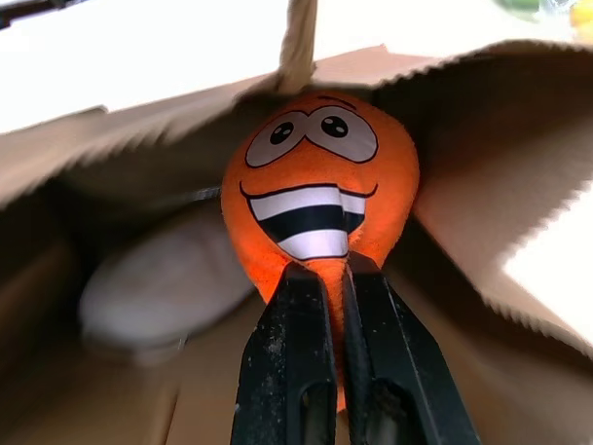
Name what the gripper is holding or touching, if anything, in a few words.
An orange toy with a cartoon face
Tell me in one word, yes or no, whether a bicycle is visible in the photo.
No
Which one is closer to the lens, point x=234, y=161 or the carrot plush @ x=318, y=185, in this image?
The carrot plush @ x=318, y=185.
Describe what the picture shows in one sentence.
A black gripper holds an orange soft toy with a grinning cartoon face at the opening of a brown paper bag, with a blurry whitish object also inside.
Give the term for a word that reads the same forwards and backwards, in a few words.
A palindrome
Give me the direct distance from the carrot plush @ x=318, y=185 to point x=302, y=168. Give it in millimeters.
7 mm.
